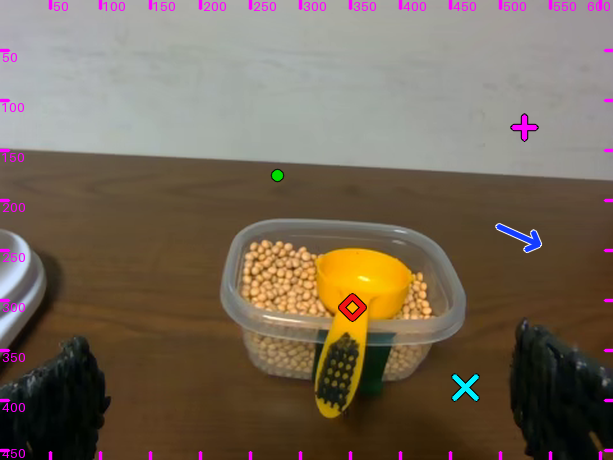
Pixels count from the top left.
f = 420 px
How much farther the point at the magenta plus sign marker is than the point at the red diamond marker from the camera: 35.3 centimeters.
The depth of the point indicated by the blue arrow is 48.1 centimeters.
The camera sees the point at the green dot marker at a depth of 57.8 centimeters.
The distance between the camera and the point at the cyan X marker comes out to 30.2 centimeters.
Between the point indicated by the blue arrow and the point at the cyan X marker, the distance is 25.4 centimeters.
